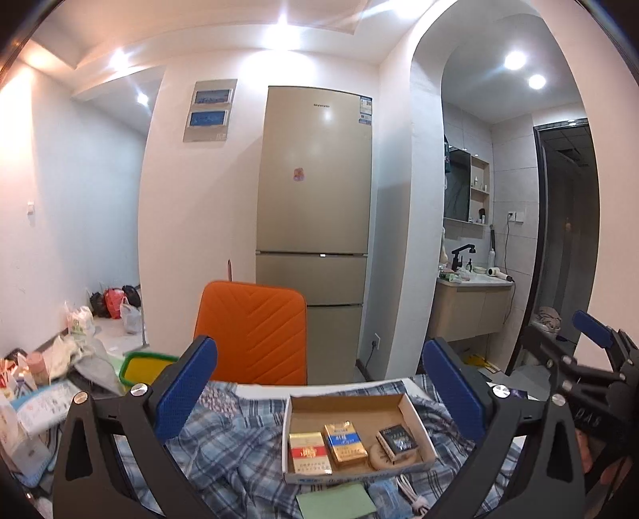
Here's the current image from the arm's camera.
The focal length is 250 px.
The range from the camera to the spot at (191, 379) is 8.1 cm.
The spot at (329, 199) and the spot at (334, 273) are 33.6 cm apart.
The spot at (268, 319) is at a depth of 69.4 cm.
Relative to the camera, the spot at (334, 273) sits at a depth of 112.5 cm.
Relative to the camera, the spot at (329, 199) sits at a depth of 106.2 cm.
